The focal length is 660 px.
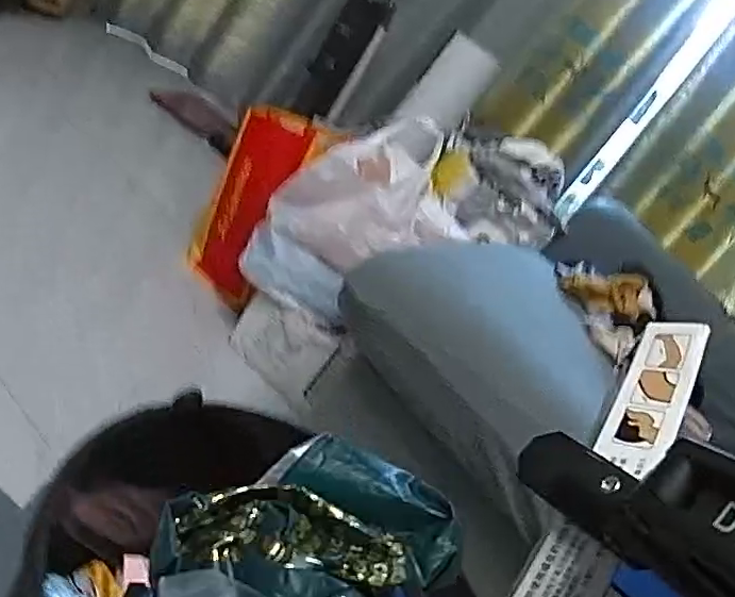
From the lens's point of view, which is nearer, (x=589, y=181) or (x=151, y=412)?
(x=151, y=412)

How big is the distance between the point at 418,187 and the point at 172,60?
1769mm

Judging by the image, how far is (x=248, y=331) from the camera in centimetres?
108.6

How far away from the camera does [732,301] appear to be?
1.60 m

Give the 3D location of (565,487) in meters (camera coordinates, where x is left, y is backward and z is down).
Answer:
(-0.050, -0.151, 0.044)

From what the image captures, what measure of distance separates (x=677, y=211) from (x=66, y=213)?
1.49 m

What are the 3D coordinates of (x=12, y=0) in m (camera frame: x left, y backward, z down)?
(1.149, -1.863, -1.106)

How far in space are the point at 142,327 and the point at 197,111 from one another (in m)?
1.24

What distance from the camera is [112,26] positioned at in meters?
2.38

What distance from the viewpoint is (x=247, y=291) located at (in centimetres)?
119.4

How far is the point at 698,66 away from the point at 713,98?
0.315ft

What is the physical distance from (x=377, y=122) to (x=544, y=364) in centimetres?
143.7

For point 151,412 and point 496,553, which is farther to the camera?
point 496,553

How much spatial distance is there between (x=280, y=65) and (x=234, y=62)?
20.2cm

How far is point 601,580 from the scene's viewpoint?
0.477 ft

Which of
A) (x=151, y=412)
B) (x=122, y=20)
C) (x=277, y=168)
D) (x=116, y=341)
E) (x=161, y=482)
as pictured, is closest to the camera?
(x=151, y=412)

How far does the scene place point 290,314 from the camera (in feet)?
3.42

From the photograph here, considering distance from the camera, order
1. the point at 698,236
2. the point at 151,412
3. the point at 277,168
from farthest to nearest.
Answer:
the point at 698,236 > the point at 277,168 > the point at 151,412

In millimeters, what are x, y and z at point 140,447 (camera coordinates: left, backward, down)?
(93, -253, 60)

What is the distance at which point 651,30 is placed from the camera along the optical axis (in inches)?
63.68

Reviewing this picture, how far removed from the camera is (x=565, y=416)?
25.25 inches

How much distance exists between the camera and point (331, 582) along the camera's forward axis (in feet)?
0.36

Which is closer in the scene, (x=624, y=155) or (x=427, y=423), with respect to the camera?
(x=427, y=423)
